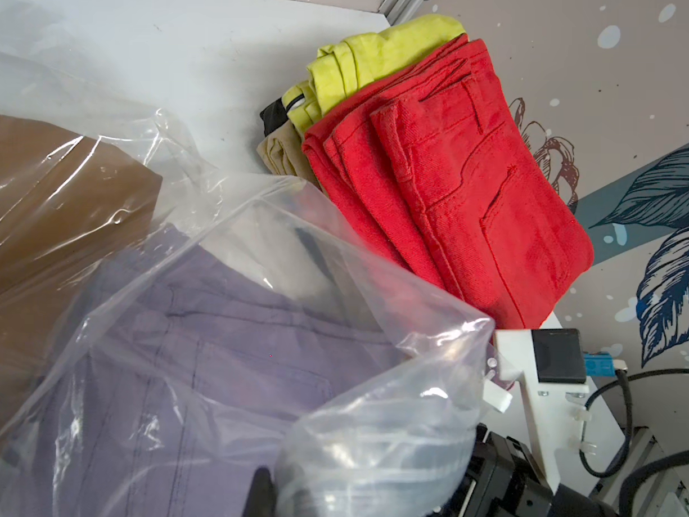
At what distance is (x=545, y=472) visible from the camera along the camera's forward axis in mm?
244

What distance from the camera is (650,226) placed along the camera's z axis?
1.851 ft

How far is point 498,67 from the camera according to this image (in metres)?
0.64

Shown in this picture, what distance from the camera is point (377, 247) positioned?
312 mm

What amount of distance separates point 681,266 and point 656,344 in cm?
10.5

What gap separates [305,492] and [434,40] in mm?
429

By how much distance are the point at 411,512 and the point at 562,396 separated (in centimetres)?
18.4

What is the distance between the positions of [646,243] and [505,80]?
0.29 m

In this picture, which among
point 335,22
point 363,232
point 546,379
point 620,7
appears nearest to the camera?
point 546,379

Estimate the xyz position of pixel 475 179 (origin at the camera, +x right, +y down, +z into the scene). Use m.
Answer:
(0.107, -0.063, 0.352)

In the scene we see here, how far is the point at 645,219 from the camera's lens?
22.27 inches

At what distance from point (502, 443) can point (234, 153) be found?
32.6 cm

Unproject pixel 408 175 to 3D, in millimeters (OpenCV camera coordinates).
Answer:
(44, -57, 294)

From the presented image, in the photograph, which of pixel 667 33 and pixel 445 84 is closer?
pixel 445 84

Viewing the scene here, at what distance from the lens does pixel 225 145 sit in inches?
15.05

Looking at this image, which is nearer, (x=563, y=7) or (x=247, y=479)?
(x=247, y=479)

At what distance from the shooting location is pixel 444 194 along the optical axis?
0.976 ft

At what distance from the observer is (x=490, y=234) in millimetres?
346

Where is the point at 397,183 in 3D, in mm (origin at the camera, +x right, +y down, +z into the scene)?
(39, -56, 315)

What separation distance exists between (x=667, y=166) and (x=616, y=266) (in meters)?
0.13

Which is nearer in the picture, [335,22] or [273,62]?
[273,62]

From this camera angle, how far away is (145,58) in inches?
14.45

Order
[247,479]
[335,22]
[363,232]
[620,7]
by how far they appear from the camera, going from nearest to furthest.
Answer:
[247,479]
[363,232]
[620,7]
[335,22]
